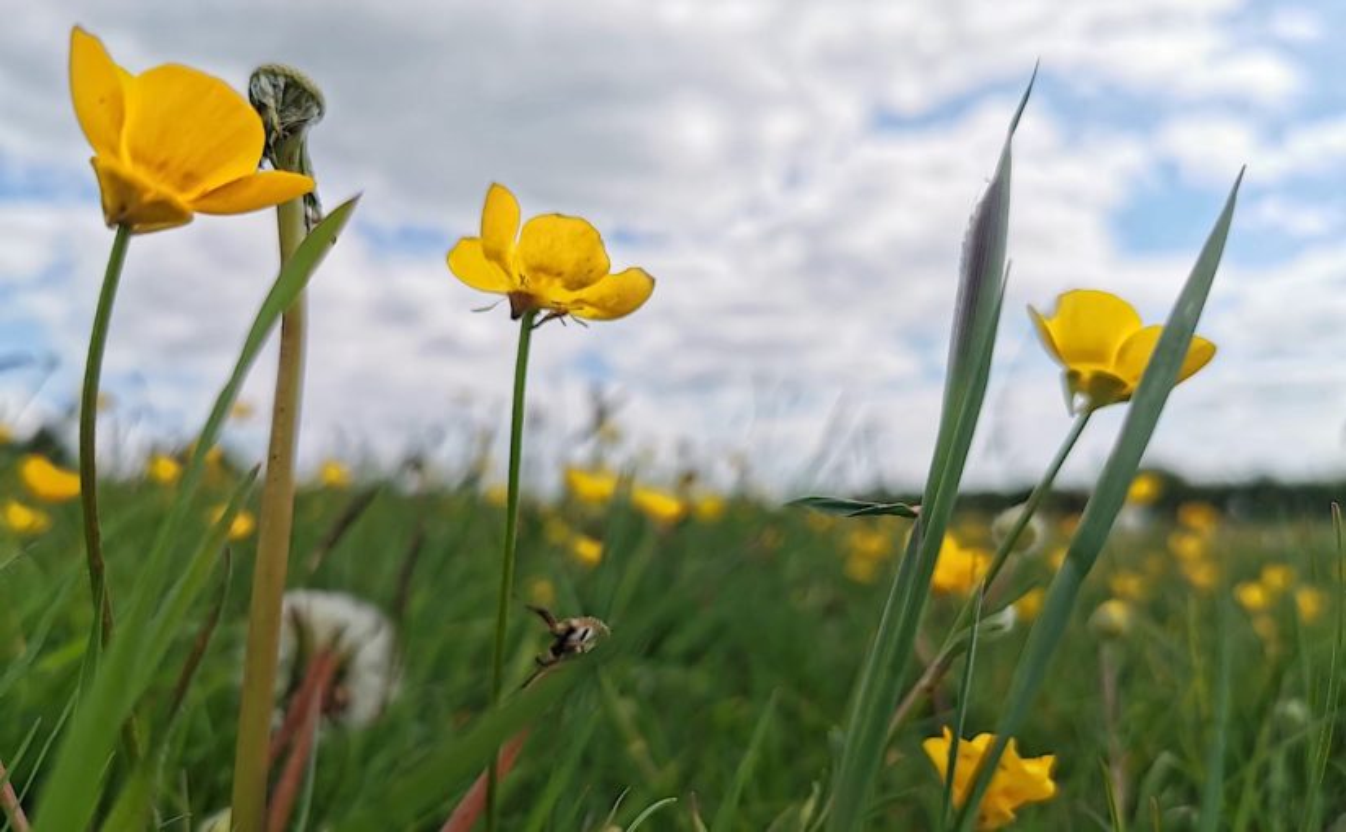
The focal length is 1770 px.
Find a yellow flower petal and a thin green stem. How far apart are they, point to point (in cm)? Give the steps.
Yellow flower petal: at (190, 131), depth ≈ 19.4 cm
Thin green stem: at (93, 438), depth ≈ 19.0 cm
Gap in the image plane ≈ 3.5 cm
Depth gap = 19.4 - 19.0 = 0.4 cm
Straight-line distance = sqrt(gap in the image plane^2 + depth gap^2) = sqrt(3.5^2 + 0.4^2) = 3.5 cm
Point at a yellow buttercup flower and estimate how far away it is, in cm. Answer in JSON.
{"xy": [170, 142], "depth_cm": 19.4}
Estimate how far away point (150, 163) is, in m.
0.195
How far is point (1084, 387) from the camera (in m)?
0.228
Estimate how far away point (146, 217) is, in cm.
19.3
